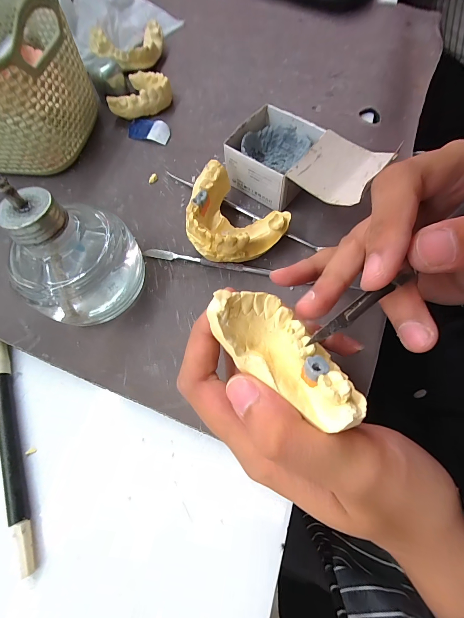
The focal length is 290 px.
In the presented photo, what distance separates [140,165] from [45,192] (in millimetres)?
124

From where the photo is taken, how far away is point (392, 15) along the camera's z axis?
12.68 inches

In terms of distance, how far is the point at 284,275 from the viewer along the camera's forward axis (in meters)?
0.139

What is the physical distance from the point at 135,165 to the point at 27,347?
0.171 metres

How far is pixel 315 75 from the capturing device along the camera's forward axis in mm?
284

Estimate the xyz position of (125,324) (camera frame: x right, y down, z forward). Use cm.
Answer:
(-7.1, 1.1, 19.2)

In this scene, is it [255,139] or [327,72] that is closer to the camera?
[255,139]

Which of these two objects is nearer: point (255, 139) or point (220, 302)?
point (220, 302)

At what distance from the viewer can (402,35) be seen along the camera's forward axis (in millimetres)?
317

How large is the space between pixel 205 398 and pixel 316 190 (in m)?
0.149

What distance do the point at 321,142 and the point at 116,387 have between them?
8.37 inches

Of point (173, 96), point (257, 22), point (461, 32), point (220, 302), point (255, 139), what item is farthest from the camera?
point (461, 32)

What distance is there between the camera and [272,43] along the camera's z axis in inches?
12.21

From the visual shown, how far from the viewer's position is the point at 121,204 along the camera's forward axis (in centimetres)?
23.4

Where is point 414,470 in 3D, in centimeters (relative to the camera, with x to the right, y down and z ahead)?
(6.4, 5.7, 9.9)

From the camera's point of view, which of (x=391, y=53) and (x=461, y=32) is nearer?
(x=391, y=53)

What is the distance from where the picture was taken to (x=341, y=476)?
94mm

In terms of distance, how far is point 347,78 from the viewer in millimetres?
279

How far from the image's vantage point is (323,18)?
31.8 cm

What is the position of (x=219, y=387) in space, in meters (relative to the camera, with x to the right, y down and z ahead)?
(-0.005, 0.032, 0.114)

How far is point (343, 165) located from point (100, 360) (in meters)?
0.205

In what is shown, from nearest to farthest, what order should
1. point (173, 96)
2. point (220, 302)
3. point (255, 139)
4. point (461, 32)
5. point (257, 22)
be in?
point (220, 302) < point (255, 139) < point (173, 96) < point (257, 22) < point (461, 32)

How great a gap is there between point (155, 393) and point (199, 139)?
0.219 metres
